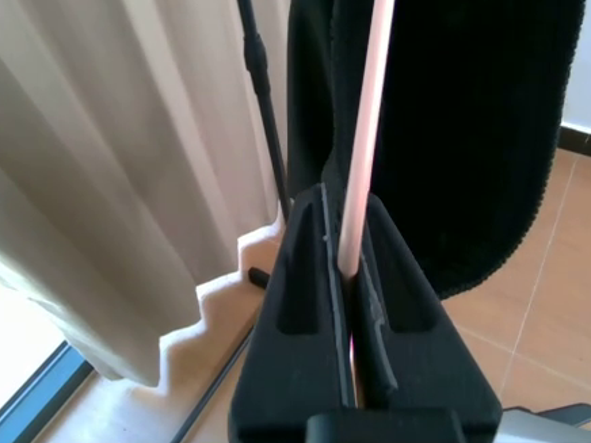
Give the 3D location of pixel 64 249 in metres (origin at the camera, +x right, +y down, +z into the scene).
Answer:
(-0.434, 0.053, 0.840)

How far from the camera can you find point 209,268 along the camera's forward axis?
1.26 meters

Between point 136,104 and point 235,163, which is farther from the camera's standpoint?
point 235,163

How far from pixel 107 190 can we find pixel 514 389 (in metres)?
1.01

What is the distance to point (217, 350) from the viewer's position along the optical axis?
1.22 meters

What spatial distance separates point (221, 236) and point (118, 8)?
61.7 cm

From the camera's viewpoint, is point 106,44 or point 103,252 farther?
point 103,252

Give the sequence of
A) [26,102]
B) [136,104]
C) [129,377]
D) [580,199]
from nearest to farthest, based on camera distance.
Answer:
[26,102] < [136,104] < [129,377] < [580,199]

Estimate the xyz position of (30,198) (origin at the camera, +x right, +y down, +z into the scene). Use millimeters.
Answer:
(-454, -40, 766)

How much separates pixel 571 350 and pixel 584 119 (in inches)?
28.67

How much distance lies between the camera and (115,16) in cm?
69.6

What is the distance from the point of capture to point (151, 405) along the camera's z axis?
1.14m

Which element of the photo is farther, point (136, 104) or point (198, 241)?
point (198, 241)

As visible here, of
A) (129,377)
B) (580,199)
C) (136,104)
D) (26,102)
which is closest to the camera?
(26,102)

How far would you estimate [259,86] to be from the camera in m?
0.67

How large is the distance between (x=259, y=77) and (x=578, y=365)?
100.9 centimetres

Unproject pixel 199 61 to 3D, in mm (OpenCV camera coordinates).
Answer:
(-198, -334, 924)

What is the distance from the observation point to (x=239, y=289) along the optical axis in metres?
1.33

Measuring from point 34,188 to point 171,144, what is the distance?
0.863 ft

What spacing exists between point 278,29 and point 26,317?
36.80 inches

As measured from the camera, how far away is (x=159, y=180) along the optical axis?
0.97 meters

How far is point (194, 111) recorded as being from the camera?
3.293 ft

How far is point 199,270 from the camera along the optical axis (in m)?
1.25
